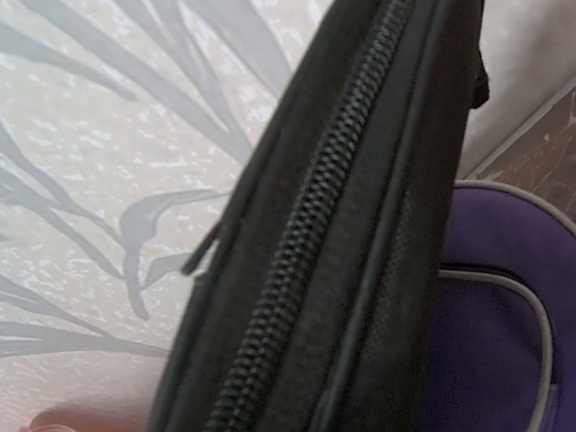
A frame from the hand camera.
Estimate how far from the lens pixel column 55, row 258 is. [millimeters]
458 mm.
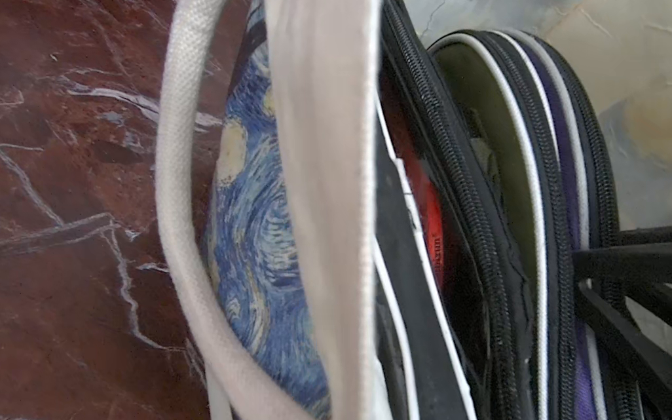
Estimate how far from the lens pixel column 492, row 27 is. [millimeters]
270 mm.
